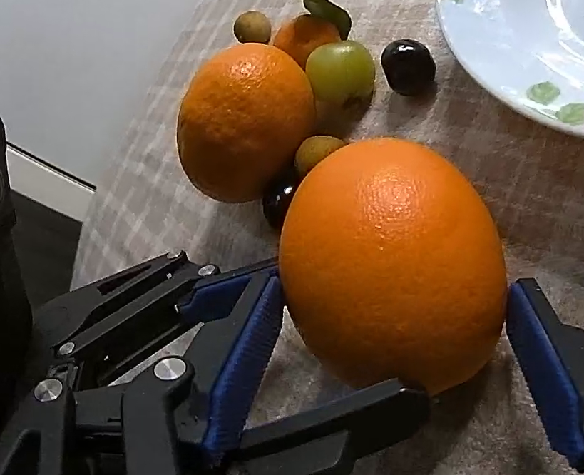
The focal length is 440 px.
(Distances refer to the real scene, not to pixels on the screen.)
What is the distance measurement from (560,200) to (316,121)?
113mm

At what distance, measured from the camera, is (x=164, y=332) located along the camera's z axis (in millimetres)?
156

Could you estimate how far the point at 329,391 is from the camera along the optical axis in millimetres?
164

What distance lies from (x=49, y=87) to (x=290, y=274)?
0.433m

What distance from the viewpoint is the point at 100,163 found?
1.557 ft

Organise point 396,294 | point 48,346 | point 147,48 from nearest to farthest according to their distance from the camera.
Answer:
point 396,294 < point 48,346 < point 147,48

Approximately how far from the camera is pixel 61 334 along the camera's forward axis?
144 mm

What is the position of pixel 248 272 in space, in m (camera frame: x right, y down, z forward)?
(-0.015, 0.012, 0.154)

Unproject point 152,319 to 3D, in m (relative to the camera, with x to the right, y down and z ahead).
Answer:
(-0.051, 0.030, 0.152)

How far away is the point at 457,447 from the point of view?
0.123 meters

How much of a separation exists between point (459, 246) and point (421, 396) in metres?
0.036

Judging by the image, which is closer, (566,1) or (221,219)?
(566,1)

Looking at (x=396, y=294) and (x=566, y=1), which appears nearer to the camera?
(x=396, y=294)

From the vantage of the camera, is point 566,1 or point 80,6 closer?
point 566,1

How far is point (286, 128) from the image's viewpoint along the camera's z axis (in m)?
0.180

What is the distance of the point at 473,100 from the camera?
0.160 meters

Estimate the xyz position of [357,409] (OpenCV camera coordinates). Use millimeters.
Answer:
(12, 37, 89)

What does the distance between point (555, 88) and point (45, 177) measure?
1.582ft

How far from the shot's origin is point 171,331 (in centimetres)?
15.7

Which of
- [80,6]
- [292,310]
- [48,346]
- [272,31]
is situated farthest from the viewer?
[80,6]

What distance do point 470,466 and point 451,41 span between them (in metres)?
0.143

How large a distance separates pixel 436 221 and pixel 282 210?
0.099m

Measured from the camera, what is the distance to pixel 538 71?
0.385ft
